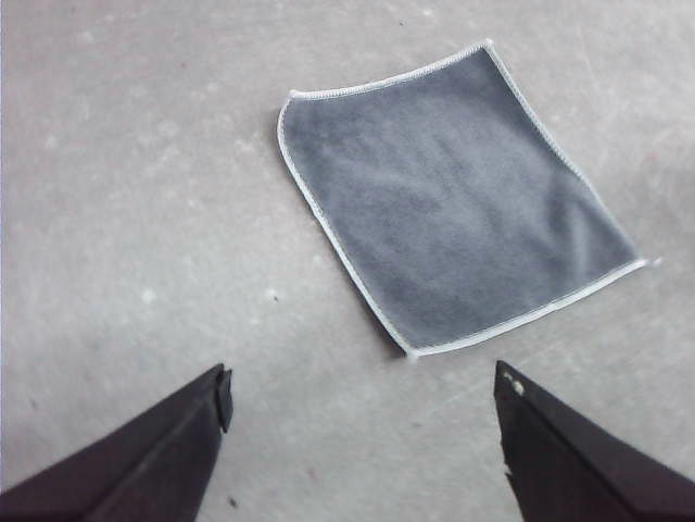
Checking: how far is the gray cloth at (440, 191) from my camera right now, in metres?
0.403 m
